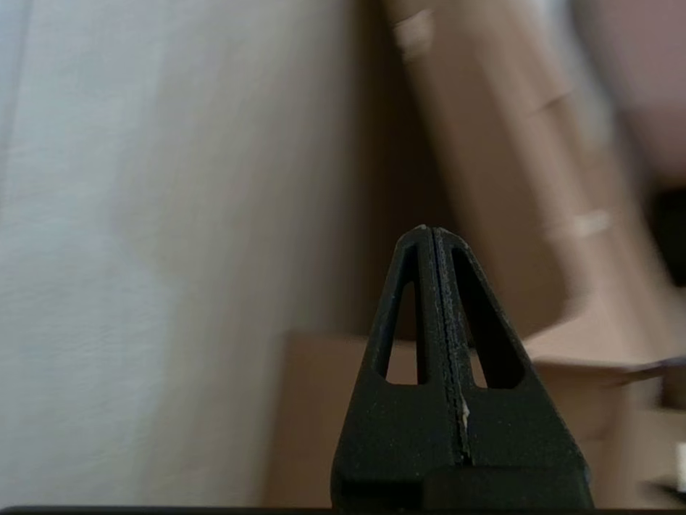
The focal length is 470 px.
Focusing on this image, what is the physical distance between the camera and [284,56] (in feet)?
0.775

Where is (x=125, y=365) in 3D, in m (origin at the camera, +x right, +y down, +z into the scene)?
(-0.080, 0.040, 0.181)

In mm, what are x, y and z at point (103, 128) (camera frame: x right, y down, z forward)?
(-84, -46, 175)

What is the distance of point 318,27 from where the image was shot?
0.255m

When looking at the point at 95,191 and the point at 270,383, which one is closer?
the point at 95,191

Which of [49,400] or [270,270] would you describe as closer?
[49,400]

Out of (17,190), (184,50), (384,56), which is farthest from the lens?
(384,56)

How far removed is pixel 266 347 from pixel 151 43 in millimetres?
134

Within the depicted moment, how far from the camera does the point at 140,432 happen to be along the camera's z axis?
184mm

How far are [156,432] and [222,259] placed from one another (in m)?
0.073

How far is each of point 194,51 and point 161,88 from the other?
0.024m

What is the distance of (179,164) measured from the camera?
0.196 meters

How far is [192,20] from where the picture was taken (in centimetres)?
20.1

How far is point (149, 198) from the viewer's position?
0.615ft

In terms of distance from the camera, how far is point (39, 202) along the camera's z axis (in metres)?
0.161

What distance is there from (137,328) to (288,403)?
8.2cm

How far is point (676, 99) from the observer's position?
0.638 m
